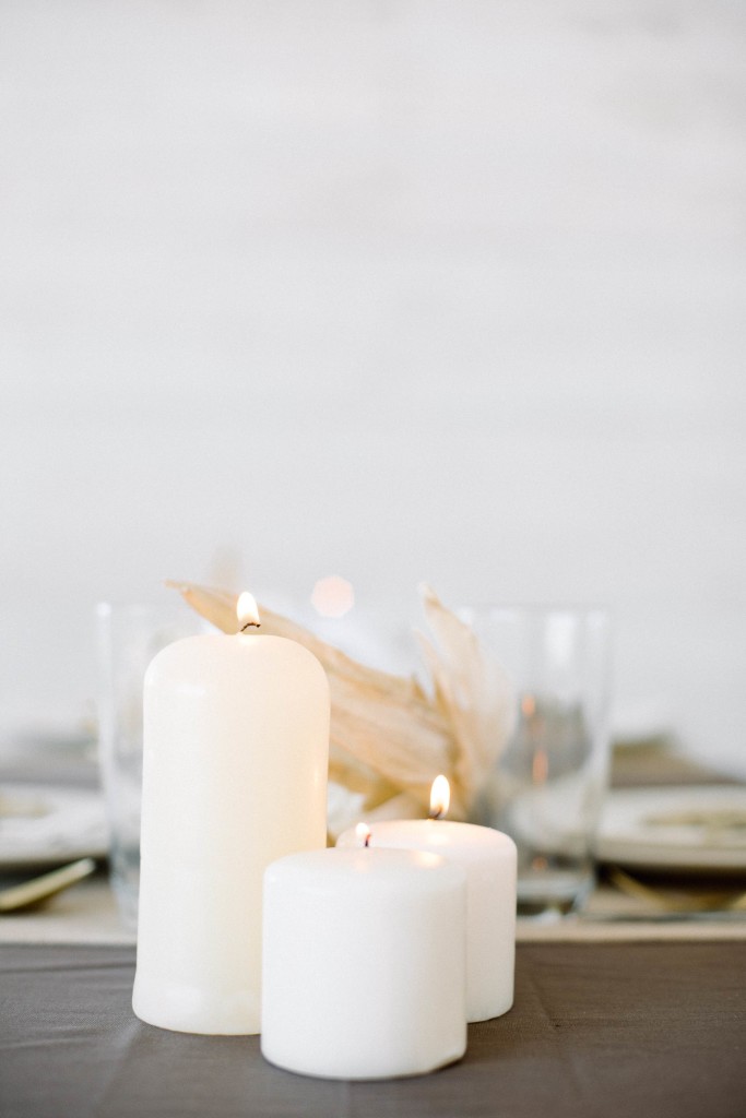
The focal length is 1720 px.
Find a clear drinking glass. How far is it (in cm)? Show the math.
Location: (126, 726)
Edge pixels: (126, 923), (137, 605)
Size in pixels = √((137 − 126)² + (923 − 605)²) = 318 px
Physical size ≈ 13.8 cm
Distance = focal length × physical size ÷ size in pixels = 1720 × 13.8 ÷ 318 = 74.6 cm
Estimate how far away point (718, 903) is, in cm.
77.7
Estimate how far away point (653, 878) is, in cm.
83.0
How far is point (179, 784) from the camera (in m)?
0.603
